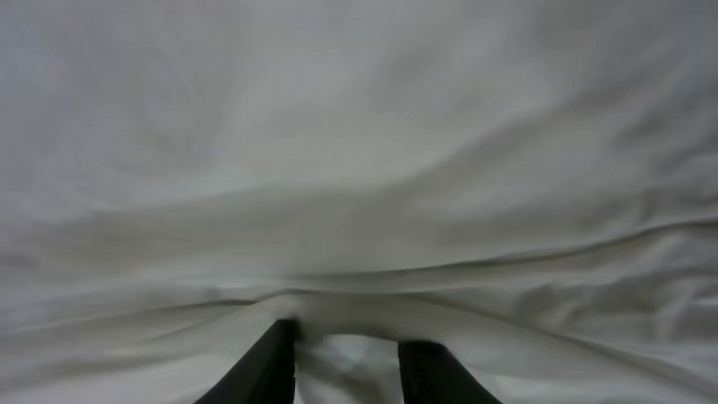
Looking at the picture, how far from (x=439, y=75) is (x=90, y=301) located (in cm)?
10.8

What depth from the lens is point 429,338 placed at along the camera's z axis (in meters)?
0.10

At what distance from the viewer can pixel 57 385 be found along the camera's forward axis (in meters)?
0.11

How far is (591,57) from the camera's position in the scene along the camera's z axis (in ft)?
0.25

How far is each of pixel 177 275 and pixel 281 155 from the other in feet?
0.14

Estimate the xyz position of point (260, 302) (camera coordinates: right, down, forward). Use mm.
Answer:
(-26, 28, 99)

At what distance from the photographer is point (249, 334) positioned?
104 mm

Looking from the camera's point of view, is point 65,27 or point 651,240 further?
point 651,240

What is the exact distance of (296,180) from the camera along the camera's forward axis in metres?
0.09

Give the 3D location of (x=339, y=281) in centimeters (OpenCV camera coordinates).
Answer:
(-0.4, 2.1, 9.7)

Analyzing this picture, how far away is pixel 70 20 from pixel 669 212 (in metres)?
0.14

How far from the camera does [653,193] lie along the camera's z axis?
8.9 cm

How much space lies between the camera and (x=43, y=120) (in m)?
0.08

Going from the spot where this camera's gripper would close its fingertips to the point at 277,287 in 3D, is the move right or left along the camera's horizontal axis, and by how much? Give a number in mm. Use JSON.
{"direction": "left", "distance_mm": 21}

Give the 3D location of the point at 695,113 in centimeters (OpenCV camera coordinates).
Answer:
(7.6, -2.0, 8.1)

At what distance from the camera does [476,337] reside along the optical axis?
4.07 inches

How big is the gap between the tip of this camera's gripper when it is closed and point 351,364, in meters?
0.01

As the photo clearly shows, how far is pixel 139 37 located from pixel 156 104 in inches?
0.54

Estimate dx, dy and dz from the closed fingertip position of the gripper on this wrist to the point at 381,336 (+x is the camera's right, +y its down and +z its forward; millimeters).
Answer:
(7, 2, 5)

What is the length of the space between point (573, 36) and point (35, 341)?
0.16 meters

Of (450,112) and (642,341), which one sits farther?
(642,341)

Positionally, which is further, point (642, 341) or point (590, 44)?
point (642, 341)

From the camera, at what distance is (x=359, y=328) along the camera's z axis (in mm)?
99

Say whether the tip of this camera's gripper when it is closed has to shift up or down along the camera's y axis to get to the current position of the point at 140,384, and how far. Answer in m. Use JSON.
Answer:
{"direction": "down", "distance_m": 0.022}
